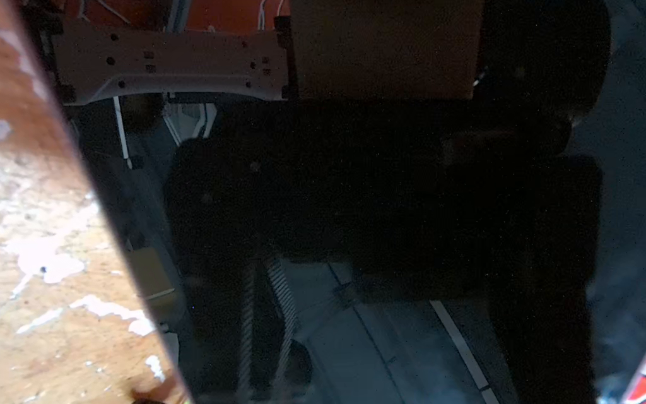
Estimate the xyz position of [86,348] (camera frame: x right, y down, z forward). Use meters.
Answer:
(-0.071, 0.043, 0.143)

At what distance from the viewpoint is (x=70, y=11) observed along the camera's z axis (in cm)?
9.3

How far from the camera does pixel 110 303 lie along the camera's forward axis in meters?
0.140

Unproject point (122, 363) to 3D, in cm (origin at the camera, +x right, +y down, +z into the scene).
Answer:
(-6.8, 5.3, 15.7)

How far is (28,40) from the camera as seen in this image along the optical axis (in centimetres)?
9.4

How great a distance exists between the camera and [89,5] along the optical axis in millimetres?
95

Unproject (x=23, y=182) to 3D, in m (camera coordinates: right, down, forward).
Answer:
(-0.063, -0.003, 0.107)

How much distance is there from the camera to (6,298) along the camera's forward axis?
0.119m

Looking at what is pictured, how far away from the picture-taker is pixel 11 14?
9.1cm

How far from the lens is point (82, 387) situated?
0.495ft

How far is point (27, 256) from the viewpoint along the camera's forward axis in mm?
116

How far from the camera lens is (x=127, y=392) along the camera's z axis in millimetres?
167
